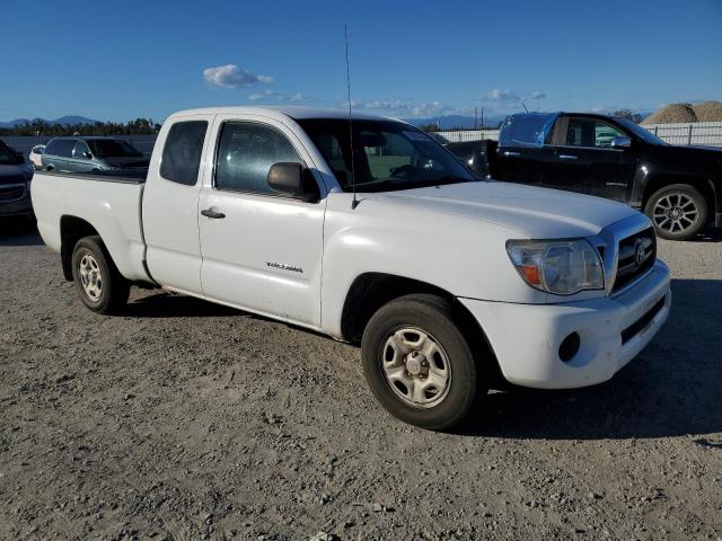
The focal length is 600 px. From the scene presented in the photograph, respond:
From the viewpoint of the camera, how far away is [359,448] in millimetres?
3258

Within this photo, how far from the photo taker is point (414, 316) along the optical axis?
3.25 metres

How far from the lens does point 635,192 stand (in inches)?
344

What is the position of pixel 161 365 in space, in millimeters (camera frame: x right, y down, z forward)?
(-1464, 701, 4441)

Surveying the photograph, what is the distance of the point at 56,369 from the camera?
4402 millimetres

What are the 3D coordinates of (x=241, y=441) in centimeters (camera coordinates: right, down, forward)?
(-66, 94, 334)

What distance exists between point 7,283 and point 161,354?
3.55 m

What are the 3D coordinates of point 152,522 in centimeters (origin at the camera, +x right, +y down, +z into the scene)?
(-91, 110, 264)

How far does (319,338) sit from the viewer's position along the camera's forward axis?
193 inches

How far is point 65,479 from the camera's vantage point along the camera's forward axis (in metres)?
2.98

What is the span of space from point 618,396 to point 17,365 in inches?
166

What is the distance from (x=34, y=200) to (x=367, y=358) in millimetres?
4307

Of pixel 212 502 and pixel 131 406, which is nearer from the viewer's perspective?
pixel 212 502

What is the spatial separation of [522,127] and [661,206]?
247 centimetres

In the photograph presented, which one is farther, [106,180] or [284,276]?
[106,180]

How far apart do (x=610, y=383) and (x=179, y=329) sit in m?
3.44

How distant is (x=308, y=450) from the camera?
10.6ft

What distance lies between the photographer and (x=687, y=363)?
13.9ft

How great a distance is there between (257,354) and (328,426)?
128 cm

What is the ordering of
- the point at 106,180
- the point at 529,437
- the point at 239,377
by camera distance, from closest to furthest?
the point at 529,437 → the point at 239,377 → the point at 106,180

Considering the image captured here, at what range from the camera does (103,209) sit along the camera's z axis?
5160mm

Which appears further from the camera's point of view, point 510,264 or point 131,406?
point 131,406

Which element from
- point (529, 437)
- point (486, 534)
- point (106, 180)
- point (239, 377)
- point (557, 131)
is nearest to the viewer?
point (486, 534)
